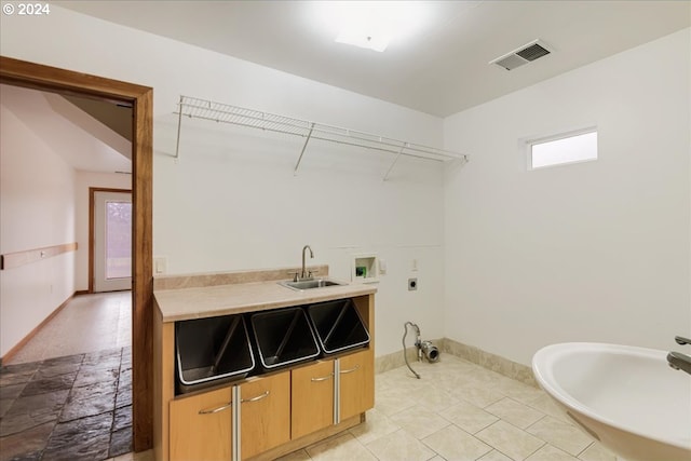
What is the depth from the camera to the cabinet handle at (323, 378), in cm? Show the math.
Edges: (310, 381), (333, 375)
True size parallel to the image plane ≈ 13.7 cm
Apparent size = √((333 − 310)² + (381 − 375)²) = 24 px
Focal length ≈ 320 px
Depth = focal length × true size / apparent size = 320 × 13.7 / 24 = 182.7 cm
